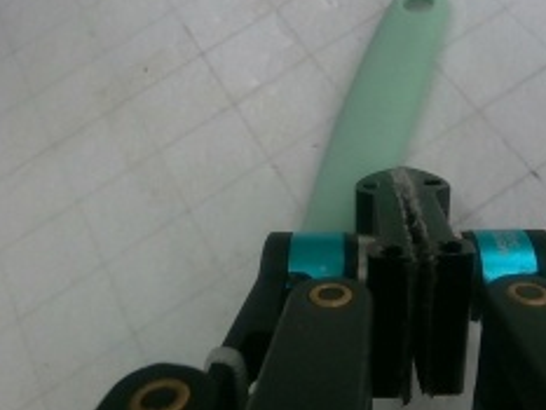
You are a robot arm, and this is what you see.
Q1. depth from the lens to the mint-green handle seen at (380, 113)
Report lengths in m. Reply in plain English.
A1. Its depth is about 0.108 m.

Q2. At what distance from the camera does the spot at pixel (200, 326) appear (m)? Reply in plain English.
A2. Looks like 0.118 m.

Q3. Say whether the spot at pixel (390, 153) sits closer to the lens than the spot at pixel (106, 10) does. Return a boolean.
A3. true

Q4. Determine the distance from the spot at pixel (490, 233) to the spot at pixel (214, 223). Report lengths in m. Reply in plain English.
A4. Roughly 0.069 m in a straight line.

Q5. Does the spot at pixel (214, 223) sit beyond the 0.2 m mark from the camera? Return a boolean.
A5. false

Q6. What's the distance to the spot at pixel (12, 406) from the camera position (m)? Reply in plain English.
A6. That's 0.125 m.

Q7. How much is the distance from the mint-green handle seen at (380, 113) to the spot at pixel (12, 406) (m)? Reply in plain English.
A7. Roughly 0.106 m.

